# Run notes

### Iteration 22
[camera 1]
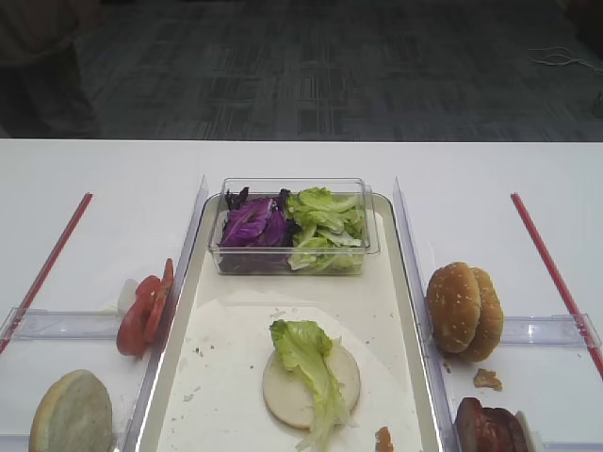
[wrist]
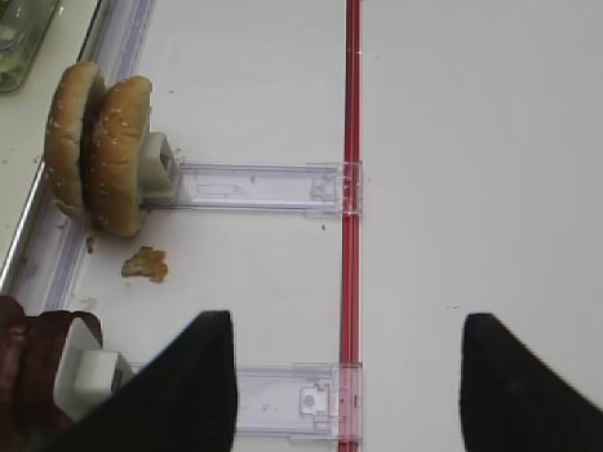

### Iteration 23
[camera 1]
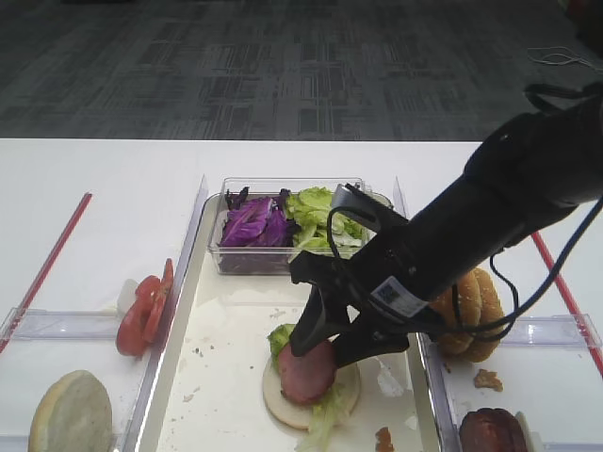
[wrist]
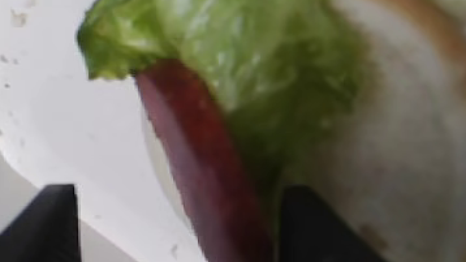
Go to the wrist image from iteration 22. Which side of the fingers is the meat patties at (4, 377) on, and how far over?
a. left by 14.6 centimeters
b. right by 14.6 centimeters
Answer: a.
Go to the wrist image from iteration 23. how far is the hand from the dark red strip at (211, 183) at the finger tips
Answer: 1.2 centimeters
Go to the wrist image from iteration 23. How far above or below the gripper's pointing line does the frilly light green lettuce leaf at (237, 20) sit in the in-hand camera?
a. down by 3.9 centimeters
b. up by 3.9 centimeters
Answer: b.
